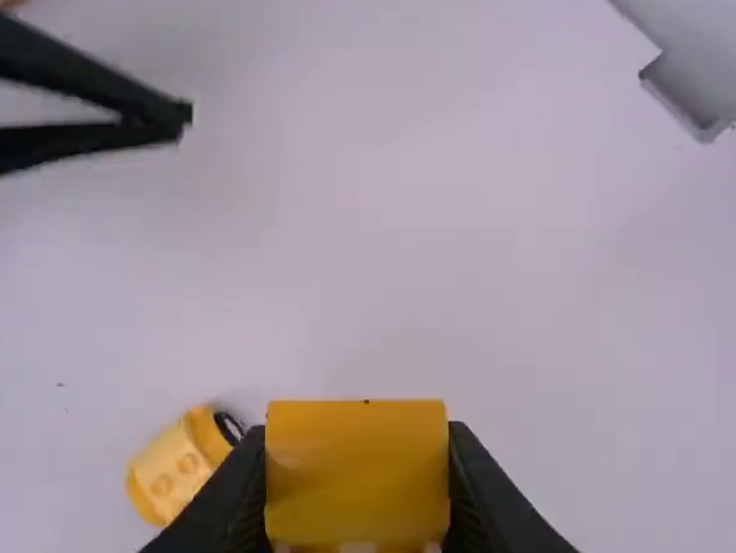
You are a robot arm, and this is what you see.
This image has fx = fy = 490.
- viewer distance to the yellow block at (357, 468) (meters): 0.082
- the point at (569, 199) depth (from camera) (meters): 0.312
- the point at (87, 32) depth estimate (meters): 0.324
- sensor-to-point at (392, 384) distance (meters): 0.287
